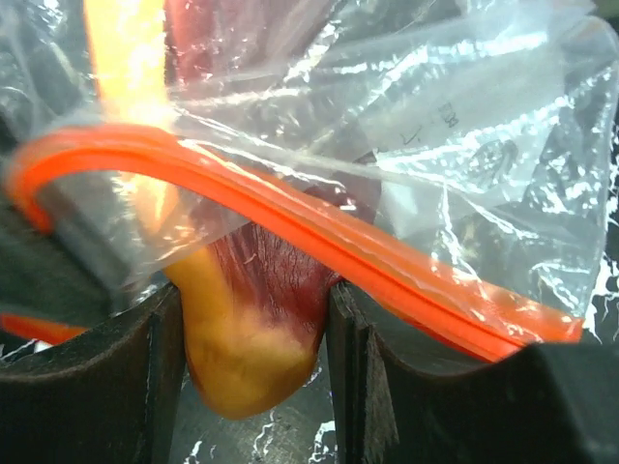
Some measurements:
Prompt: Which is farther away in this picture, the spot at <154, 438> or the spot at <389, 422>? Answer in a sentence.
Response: Of the spot at <154, 438> and the spot at <389, 422>, the camera is farther from the spot at <154, 438>.

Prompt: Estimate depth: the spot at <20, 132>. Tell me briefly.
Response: The depth of the spot at <20, 132> is 9.0 cm.

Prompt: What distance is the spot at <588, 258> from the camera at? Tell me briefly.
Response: The depth of the spot at <588, 258> is 32.5 cm.

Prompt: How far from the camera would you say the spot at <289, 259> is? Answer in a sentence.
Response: From the look of it, the spot at <289, 259> is 12.4 cm from the camera.

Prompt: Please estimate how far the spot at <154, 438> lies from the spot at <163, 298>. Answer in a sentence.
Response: distance from the spot at <154, 438> to the spot at <163, 298> is roughly 3.7 cm

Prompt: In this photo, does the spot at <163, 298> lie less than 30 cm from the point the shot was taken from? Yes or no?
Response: yes

